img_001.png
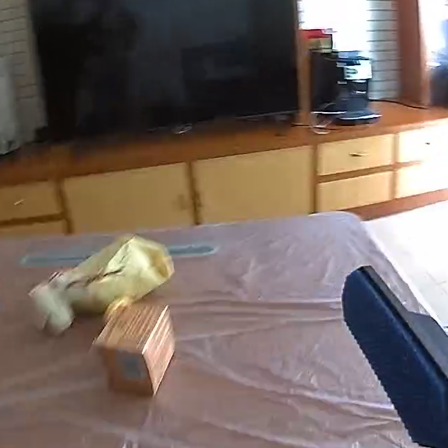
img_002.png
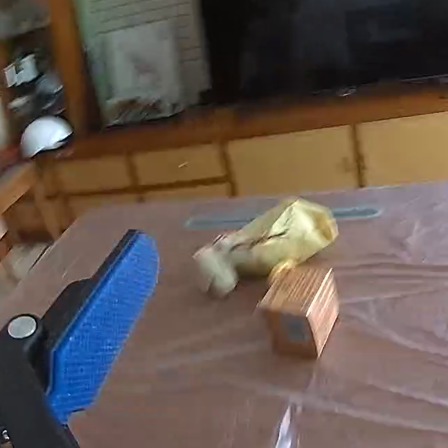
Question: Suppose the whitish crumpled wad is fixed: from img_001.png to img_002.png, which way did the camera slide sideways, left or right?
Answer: Left.

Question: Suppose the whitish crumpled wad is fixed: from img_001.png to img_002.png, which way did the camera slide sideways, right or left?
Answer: Left.

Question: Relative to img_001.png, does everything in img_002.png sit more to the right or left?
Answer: Right.

